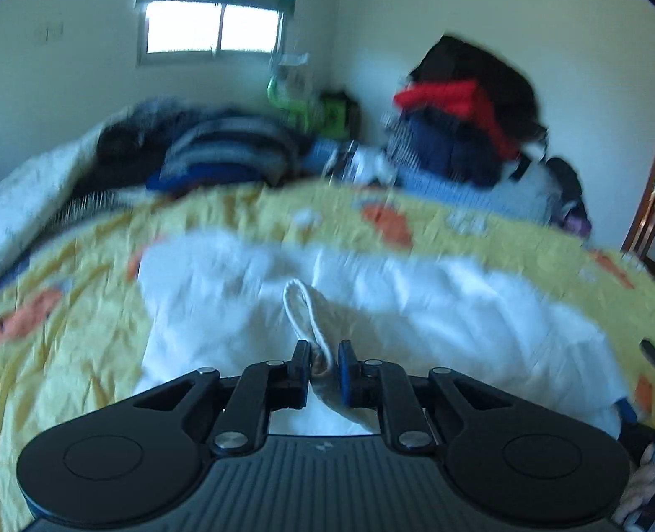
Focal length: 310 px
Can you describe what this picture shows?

A black gripper pinches a fold of white fabric on a bed, with piles of clothes behind it and a window in the background.

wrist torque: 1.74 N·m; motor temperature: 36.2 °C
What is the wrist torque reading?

1.74 N·m

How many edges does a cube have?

A cube has 12 edges.

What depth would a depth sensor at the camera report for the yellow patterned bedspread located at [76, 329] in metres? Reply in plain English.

Its depth is about 0.27 meters.

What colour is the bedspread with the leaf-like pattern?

The bedspread is mainly yellow.

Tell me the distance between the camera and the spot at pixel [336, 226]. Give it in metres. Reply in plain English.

It's 0.51 meters away.

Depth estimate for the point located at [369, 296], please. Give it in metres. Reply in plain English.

0.32 meters or so.

